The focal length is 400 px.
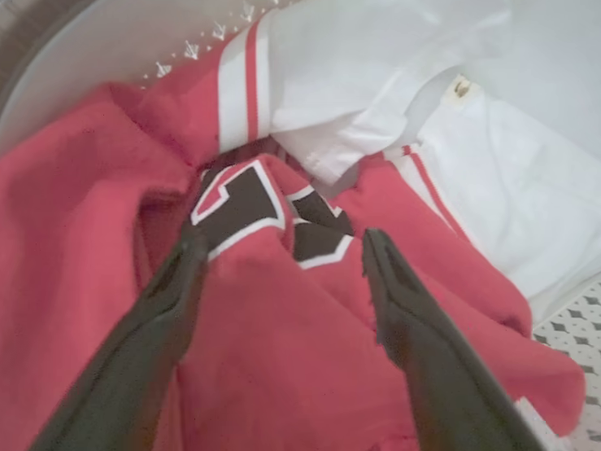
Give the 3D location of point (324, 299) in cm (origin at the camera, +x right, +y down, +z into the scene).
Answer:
(0.7, 2.1, 11.6)

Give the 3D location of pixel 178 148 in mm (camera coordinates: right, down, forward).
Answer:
(-42, -26, 133)

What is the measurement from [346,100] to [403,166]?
0.157ft

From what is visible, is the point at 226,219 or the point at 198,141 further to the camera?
the point at 198,141

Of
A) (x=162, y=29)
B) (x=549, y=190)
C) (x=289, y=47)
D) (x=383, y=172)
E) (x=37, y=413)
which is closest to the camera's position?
(x=37, y=413)

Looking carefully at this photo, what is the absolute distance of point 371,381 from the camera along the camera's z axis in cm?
12.5

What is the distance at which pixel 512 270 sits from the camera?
0.19 metres

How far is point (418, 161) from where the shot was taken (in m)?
0.18

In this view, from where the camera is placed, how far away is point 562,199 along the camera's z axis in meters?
0.20

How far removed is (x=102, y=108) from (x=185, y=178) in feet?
0.11

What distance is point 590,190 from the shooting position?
19.9 centimetres

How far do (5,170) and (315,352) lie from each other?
9.5 centimetres

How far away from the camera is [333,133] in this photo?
0.15 m

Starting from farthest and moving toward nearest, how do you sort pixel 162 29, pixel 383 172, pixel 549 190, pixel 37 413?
pixel 549 190 > pixel 383 172 > pixel 162 29 > pixel 37 413

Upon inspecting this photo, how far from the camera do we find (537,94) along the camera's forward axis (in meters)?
0.19

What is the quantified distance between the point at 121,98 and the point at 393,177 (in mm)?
103

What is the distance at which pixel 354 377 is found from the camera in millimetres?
123

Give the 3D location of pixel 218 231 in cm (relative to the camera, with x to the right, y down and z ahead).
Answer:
(-2.3, 0.1, 11.0)

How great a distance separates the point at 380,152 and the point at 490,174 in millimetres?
60

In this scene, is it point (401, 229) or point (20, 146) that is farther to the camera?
point (401, 229)

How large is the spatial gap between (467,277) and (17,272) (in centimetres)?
14.5

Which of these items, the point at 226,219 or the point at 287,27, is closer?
the point at 226,219

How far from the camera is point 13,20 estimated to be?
87 millimetres
